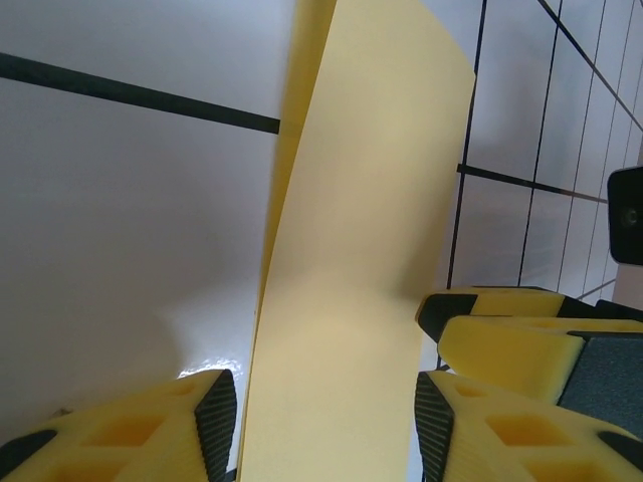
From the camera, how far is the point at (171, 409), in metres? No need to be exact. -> 0.07 metres
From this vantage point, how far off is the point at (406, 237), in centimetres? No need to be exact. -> 16 centimetres
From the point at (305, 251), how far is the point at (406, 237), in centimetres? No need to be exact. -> 5 centimetres
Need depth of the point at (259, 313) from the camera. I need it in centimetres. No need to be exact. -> 11 centimetres
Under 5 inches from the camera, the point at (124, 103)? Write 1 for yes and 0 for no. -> 1
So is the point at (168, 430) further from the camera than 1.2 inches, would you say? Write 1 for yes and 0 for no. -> 1
